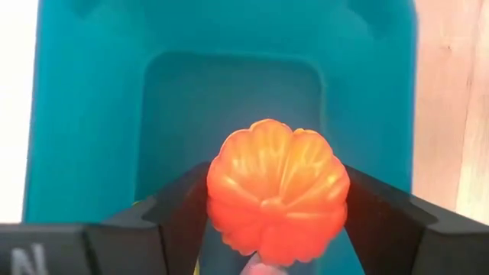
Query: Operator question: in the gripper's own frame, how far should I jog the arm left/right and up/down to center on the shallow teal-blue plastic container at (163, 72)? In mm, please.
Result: Move the gripper 57 millimeters left and 40 millimeters up.
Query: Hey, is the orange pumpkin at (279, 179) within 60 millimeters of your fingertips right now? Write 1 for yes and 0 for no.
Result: 1
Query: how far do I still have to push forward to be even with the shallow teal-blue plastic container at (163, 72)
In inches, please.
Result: Around 2.2 inches forward.
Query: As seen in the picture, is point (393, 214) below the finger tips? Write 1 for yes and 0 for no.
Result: 1.
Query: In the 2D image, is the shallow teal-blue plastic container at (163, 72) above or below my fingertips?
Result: The shallow teal-blue plastic container at (163, 72) appears above the fingertips in the 2D image.
